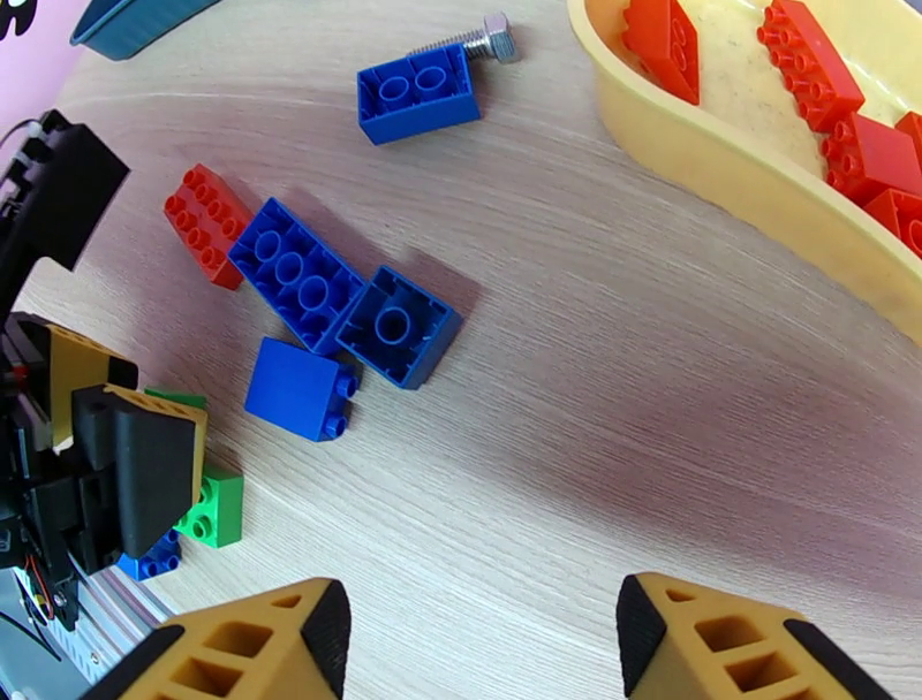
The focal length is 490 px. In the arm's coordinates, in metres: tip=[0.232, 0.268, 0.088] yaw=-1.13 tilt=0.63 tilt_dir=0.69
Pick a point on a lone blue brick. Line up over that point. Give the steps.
Lone blue brick: pixel (417, 92)
Spot straight below the gripper: (521, 525)
Error right in the image ≈ -0.037 m
Error up in the image ≈ 0.170 m
Image right, in the arm's axes = (cos(yaw), sin(yaw)) = (cos(-1.13), sin(-1.13)) = (0.427, -0.904)
Image up, in the arm's axes = (-sin(yaw), cos(yaw)) = (0.904, 0.427)
Move = error right × image right + error up × image up = -0.037 × (0.427, -0.904) + 0.170 × (0.904, 0.427) = (0.138, 0.106) m
New position = tip + move = (0.232, 0.268) + (0.138, 0.106) = (0.370, 0.374) m
Distance to move = √(0.138² + 0.106²) = 0.174 m
Lined up already (within 0.02 m)? 0.174 ≥ 0.02, so no
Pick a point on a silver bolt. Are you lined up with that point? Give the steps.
Silver bolt: pixel (478, 43)
Spot straight below the gripper: (521, 525)
Error right in the image ≈ -0.011 m
Error up in the image ≈ 0.197 m
Image right, in the arm's axes = (cos(yaw), sin(yaw)) = (cos(-1.13), sin(-1.13)) = (0.427, -0.904)
Image up, in the arm's axes = (-sin(yaw), cos(yaw)) = (0.904, 0.427)
Move = error right × image right + error up × image up = -0.011 × (0.427, -0.904) + 0.197 × (0.904, 0.427) = (0.173, 0.094) m
New position = tip + move = (0.232, 0.268) + (0.173, 0.094) = (0.405, 0.362) m
Distance to move = √(0.173² + 0.094²) = 0.197 m
Lined up (within 0.02 m)? 0.197 ≥ 0.02, so no
